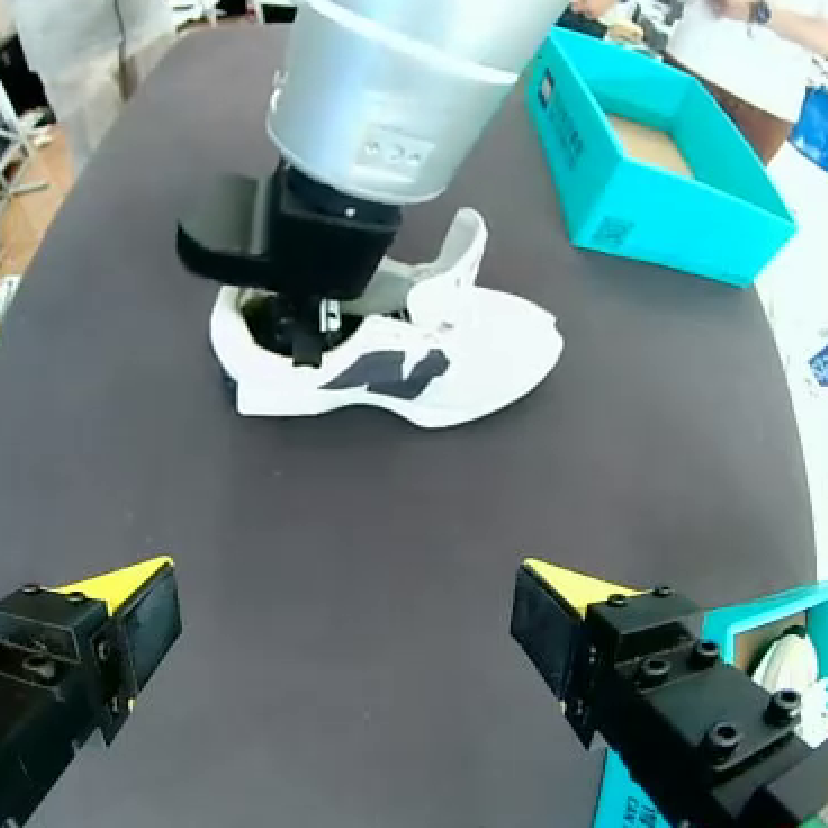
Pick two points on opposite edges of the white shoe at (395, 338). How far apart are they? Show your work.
True span ≈ 24.6 cm
Edge pixels: (236, 390), (519, 299)
Span in the image = √((519 - 236)² + (390 - 299)²) = 297 px
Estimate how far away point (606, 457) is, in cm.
38.6
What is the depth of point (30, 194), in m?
1.584
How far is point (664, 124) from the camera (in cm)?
60.7
